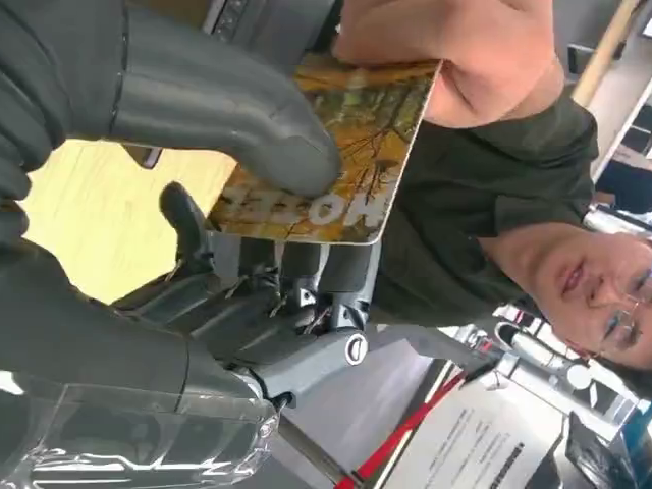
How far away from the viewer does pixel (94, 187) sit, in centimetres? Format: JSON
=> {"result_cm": 43.0}
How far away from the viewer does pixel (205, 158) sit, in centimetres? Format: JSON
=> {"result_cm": 53.0}
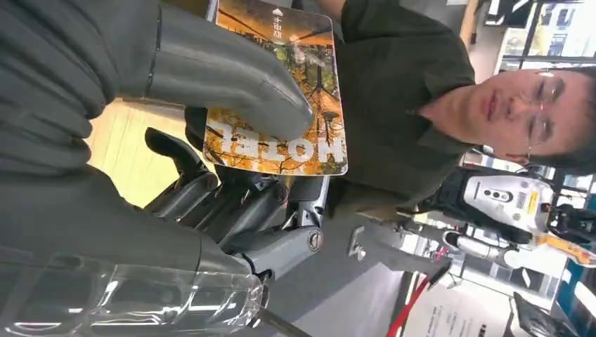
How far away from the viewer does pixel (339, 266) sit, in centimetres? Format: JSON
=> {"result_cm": 340.8}
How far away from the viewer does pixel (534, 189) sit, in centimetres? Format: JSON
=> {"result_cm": 157.4}
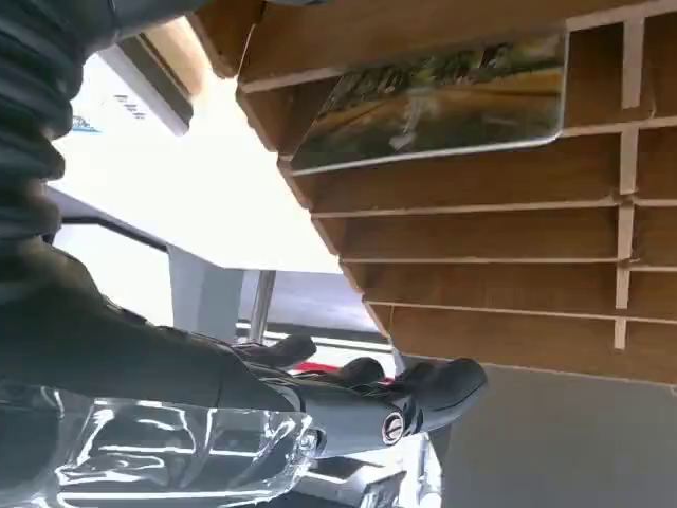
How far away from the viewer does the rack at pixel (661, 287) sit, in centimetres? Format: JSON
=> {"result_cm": 13.8}
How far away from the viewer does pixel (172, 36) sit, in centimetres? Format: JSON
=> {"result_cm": 23.5}
